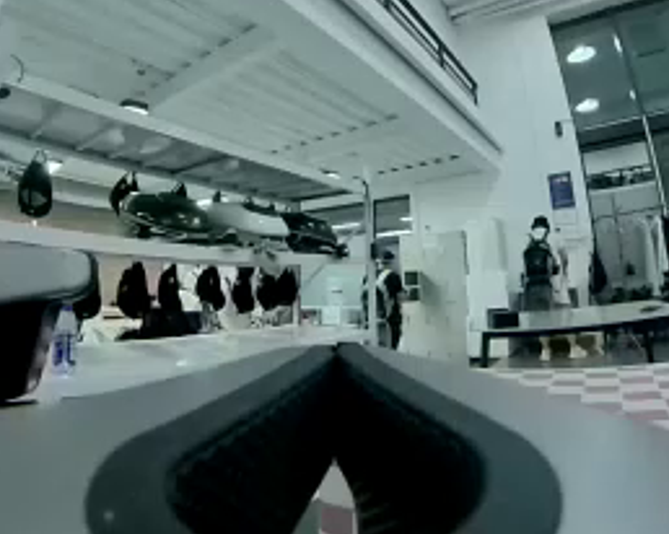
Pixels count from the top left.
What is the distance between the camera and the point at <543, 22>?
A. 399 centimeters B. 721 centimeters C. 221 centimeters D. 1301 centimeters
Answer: A. 399 centimeters
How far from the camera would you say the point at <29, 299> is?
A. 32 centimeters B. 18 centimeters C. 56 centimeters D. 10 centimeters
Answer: B. 18 centimeters
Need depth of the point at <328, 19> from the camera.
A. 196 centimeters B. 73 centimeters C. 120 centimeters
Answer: A. 196 centimeters
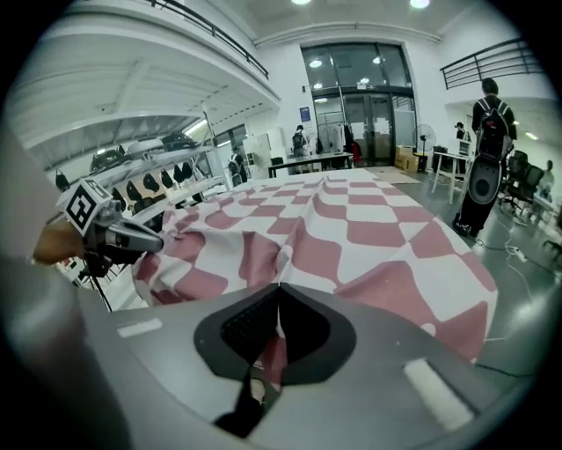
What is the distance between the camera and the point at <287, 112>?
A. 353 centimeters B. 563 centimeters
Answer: A. 353 centimeters
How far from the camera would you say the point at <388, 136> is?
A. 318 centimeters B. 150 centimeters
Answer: A. 318 centimeters
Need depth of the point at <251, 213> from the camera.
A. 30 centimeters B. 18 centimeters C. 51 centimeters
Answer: A. 30 centimeters
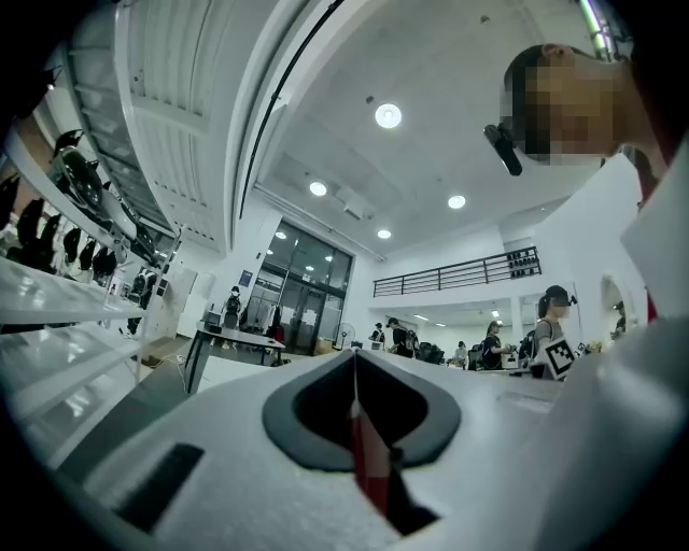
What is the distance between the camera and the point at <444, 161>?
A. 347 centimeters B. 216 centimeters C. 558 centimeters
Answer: A. 347 centimeters
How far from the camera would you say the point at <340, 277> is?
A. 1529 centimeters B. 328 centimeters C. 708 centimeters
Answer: C. 708 centimeters
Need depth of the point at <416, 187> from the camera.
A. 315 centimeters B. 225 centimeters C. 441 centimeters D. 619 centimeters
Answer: C. 441 centimeters
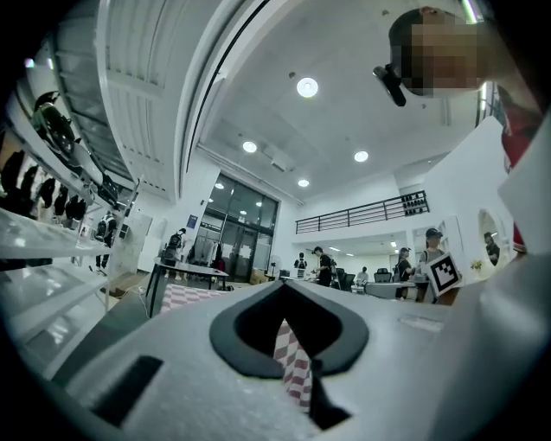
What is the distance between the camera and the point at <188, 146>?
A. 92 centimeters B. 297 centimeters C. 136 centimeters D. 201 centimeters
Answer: D. 201 centimeters
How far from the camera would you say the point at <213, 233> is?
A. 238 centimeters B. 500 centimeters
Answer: B. 500 centimeters
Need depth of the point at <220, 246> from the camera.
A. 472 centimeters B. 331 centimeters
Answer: A. 472 centimeters
